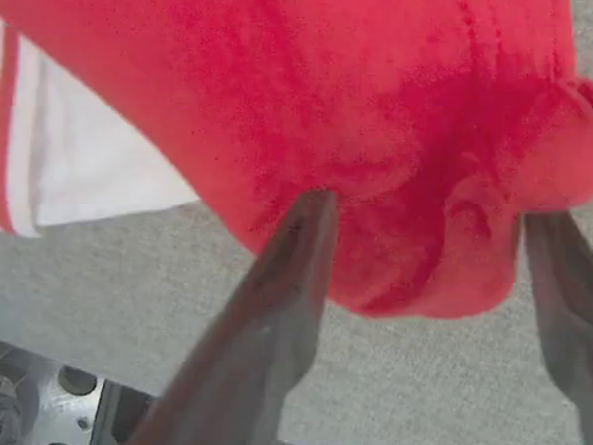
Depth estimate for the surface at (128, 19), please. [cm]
12.8 cm
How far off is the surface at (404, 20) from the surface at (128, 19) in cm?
5.7 cm
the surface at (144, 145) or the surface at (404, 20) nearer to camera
the surface at (404, 20)
